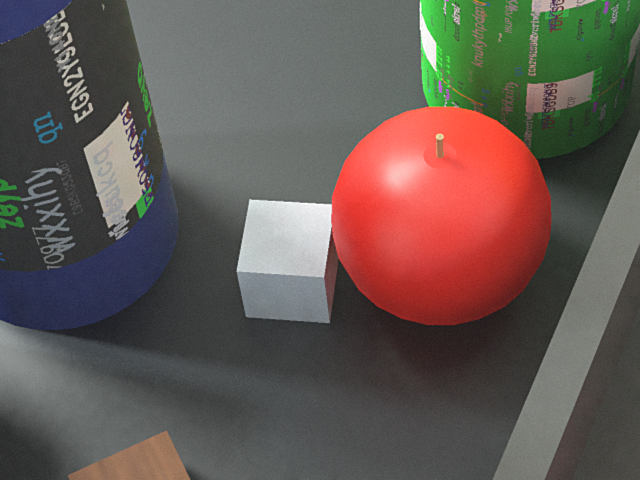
Work out how far the block seen at column 288, row 261 is from the camera's viewpoint. Report lengths in mm. 565 millimeters
how far away is pixel column 172, row 135 from the camera in this shot
Report lengths in mm. 639 millimeters
For this image, is pixel column 229, row 433 less than 300 millimeters away from the camera? No
Could you estimate how far pixel column 631, row 224 is from the camera? Report lengths in mm. 511 millimeters
